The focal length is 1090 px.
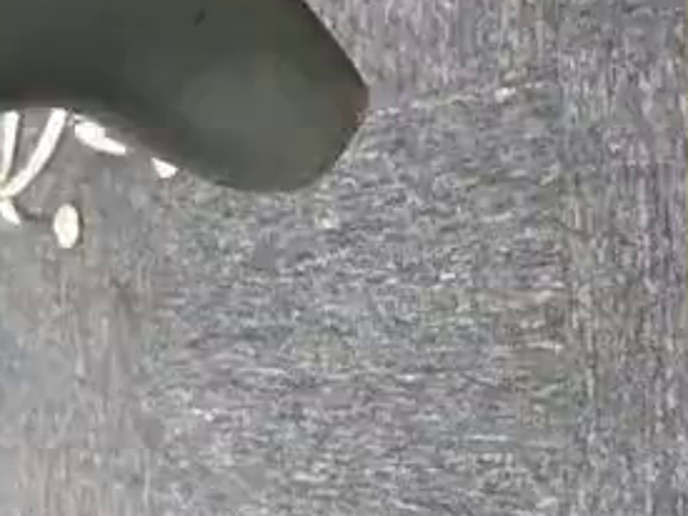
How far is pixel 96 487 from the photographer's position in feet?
3.56

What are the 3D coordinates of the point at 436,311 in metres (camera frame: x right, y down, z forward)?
(0.068, 0.040, 0.790)

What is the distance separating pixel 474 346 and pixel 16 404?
625 mm

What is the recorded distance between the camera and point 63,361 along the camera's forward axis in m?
1.12

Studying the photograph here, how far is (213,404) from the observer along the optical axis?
3.151 feet

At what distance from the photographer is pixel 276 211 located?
90.5cm

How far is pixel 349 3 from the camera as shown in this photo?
854 millimetres

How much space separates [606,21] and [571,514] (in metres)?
0.32

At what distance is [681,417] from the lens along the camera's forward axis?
654mm

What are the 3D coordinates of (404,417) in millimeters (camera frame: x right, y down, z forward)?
(46, 121, 809)

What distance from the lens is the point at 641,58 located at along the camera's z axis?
68.1 cm

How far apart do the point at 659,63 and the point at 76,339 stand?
2.178ft

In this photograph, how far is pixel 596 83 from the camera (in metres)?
0.70

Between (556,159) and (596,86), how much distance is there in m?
0.05

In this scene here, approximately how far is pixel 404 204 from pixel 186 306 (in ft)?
0.88

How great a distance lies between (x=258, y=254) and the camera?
920mm

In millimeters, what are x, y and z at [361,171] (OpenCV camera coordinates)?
(14, -64, 841)

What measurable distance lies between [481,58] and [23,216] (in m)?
0.60
